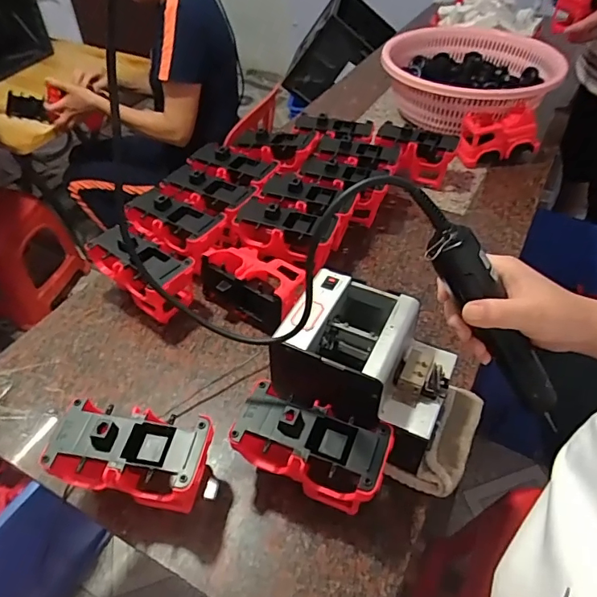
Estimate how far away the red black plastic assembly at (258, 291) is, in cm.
70.2
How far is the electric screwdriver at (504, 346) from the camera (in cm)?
40.5
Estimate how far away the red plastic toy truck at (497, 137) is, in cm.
100.1
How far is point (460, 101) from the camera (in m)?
1.044
